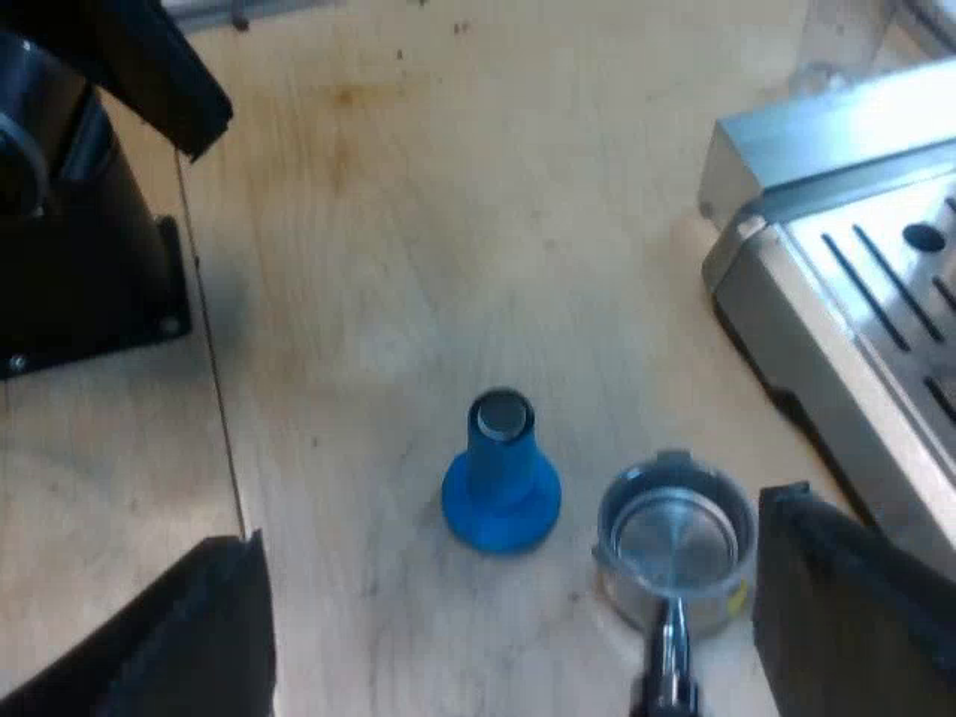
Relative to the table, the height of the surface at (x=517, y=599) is 0.0 cm.
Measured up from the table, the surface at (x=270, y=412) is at 0.0 cm.
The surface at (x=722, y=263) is 3.4 cm above the table.
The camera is 35.5 cm above the table.
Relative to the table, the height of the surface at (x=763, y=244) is 5.4 cm.
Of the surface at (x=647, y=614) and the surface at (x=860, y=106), the surface at (x=860, y=106) is higher.
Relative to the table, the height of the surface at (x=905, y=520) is 3.8 cm.
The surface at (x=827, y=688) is 25.8 cm above the table.
